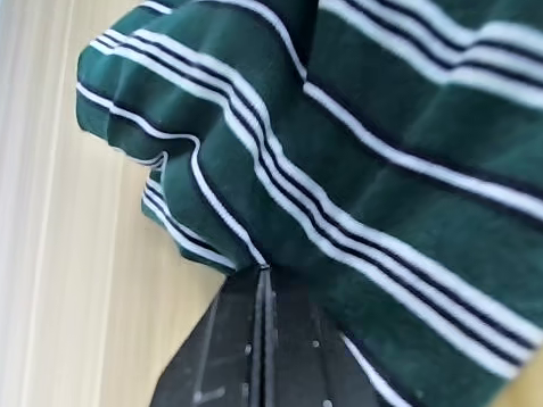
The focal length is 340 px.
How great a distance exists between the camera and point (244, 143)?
0.297 feet

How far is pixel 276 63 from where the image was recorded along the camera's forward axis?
0.294ft

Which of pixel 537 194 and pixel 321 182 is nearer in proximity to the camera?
pixel 537 194

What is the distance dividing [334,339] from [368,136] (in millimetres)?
43

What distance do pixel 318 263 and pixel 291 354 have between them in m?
0.029

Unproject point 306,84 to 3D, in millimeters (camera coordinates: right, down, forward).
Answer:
(8, -28, 84)

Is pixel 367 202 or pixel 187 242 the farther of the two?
pixel 187 242

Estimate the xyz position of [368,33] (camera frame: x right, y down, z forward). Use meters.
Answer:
(0.020, -0.035, 0.075)

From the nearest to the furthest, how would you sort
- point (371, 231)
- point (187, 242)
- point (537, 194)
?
point (537, 194)
point (371, 231)
point (187, 242)

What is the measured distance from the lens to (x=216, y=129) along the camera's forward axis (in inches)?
3.66

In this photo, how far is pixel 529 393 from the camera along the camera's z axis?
2.26 inches

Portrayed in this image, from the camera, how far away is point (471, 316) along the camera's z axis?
0.061m

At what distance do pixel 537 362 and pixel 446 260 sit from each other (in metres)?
0.021

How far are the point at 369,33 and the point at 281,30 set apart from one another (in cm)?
2.5

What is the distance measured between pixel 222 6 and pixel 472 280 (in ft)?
0.293

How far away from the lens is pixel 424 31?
2.75 inches

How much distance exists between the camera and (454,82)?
6.6cm

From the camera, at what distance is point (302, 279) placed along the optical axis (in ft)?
0.282

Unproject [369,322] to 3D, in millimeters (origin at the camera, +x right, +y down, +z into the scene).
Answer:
(21, 25, 72)

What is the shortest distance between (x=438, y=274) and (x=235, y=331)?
1.58 inches

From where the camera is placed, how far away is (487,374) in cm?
6.0

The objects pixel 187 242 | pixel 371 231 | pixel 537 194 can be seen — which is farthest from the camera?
pixel 187 242

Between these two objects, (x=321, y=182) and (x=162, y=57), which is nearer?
(x=321, y=182)
